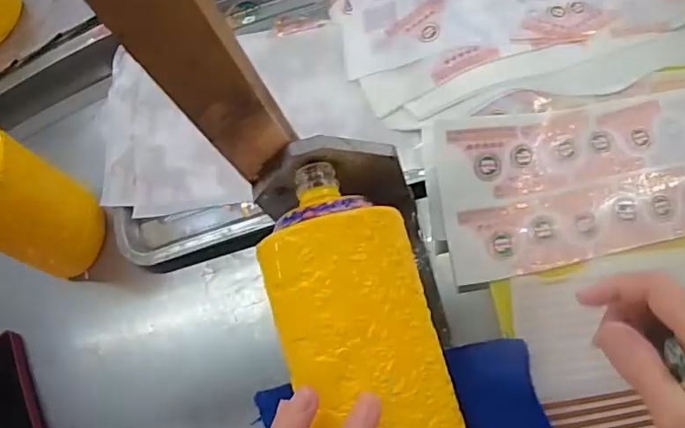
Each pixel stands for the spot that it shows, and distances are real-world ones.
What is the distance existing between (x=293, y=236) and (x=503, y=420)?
0.18 m

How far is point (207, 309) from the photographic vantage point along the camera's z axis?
17.59 inches

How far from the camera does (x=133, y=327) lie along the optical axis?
460 mm

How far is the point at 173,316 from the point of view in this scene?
1.486 ft

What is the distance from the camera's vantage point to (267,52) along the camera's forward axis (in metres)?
0.51

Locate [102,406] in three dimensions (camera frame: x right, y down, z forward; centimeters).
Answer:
(-22.6, 16.5, 44.0)

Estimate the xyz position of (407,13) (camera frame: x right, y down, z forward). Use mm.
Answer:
(52, -181, 469)

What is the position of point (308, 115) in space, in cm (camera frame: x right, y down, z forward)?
(-3.2, -8.6, 47.9)

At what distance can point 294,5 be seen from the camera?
0.52m

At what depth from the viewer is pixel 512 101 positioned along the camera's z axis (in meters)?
0.43

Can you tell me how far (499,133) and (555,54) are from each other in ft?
0.30

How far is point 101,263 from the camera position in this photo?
48.7 cm

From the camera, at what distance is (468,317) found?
0.40m

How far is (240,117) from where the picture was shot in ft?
0.93
